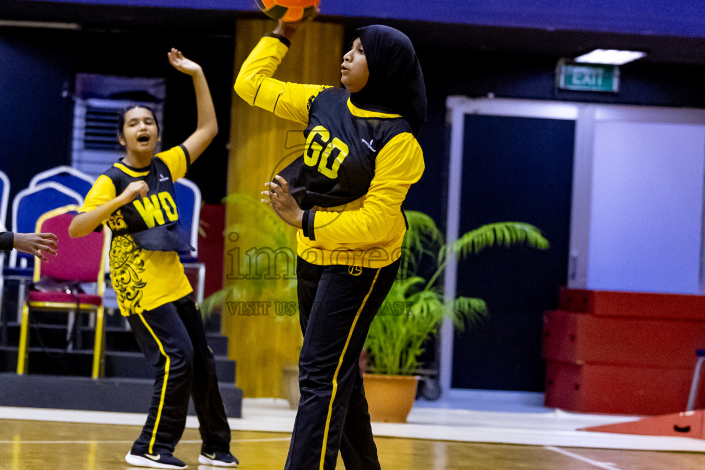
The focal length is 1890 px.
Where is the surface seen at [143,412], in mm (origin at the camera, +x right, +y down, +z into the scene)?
(-1362, 1156, 12290)

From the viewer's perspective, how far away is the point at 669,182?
1786cm

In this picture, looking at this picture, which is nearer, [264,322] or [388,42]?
[388,42]

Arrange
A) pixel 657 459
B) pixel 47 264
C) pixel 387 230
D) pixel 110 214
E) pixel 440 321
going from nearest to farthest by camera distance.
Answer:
pixel 387 230
pixel 110 214
pixel 657 459
pixel 47 264
pixel 440 321

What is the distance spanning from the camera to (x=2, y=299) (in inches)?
526

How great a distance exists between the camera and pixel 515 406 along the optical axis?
17.4m

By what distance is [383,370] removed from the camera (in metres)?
13.4

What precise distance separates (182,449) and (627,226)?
29.3 ft

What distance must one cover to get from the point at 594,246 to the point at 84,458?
9.66 meters

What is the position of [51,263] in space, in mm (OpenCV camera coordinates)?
(-2035, 194, 12741)

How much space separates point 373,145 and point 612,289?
12.0 metres

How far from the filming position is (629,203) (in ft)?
58.3

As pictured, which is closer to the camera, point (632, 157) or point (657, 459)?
point (657, 459)

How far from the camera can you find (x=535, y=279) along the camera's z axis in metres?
17.8

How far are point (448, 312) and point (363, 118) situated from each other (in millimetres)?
7569

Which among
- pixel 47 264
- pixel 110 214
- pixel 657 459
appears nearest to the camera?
pixel 110 214

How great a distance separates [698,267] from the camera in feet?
58.4

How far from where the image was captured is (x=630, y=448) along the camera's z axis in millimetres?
11367

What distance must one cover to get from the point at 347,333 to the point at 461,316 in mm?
11549

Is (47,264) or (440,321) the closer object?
(47,264)

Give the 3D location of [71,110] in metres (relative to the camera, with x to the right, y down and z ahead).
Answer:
(-2.58, -1.15, 17.29)

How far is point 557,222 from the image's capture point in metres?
17.8

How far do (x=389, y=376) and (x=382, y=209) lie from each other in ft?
23.9
